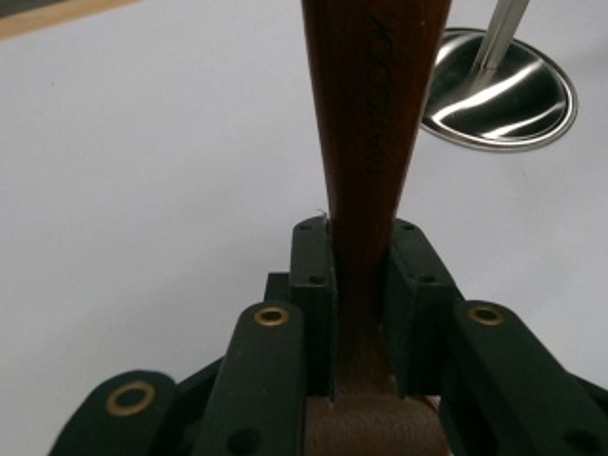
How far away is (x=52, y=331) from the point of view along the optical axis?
21.2 centimetres

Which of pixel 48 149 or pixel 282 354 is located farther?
pixel 48 149

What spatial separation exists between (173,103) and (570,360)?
298mm

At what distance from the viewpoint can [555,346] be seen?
0.684ft

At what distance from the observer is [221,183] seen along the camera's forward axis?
0.265 metres

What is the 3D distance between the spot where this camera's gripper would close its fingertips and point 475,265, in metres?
0.150

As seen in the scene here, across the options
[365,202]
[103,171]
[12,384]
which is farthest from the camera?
[103,171]

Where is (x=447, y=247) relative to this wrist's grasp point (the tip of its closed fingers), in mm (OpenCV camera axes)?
(73, 4, 127)

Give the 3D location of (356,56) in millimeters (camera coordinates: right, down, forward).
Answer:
(8, -25, 60)

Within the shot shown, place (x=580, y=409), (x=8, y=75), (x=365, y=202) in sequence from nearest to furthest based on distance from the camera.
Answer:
(x=580, y=409)
(x=365, y=202)
(x=8, y=75)

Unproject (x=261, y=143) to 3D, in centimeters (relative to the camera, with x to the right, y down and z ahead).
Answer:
(-2.9, -5.8, 28.4)

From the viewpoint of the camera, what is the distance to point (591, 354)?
206mm

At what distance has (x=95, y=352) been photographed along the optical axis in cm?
20.6

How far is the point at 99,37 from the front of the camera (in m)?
0.352

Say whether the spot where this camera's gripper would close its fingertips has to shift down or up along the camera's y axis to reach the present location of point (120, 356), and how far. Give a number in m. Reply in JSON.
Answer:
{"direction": "down", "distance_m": 0.056}

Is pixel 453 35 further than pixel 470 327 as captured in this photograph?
Yes

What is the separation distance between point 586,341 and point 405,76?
21.4 centimetres

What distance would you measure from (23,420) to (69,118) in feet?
0.665

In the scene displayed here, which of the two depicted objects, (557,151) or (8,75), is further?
(8,75)

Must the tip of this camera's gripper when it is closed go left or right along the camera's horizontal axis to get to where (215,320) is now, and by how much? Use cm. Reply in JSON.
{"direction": "left", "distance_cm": 5.7}

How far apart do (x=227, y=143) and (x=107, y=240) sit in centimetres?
10.0

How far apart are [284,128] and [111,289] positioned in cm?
15.4

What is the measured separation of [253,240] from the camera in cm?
24.2

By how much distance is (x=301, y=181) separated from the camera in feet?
0.875

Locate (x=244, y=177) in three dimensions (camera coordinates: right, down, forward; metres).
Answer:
(-0.039, -0.033, 0.268)

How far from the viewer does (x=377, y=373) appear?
0.322 feet

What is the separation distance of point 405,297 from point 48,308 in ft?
0.692
